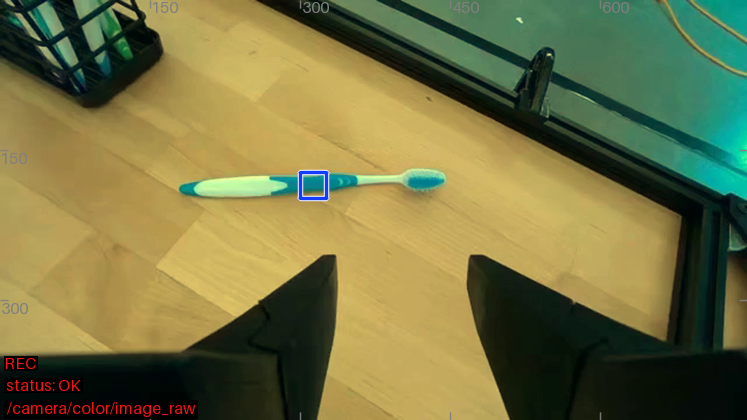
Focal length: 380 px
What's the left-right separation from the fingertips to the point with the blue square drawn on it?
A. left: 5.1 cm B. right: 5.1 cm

A.

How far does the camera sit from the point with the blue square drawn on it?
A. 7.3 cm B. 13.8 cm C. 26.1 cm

C.

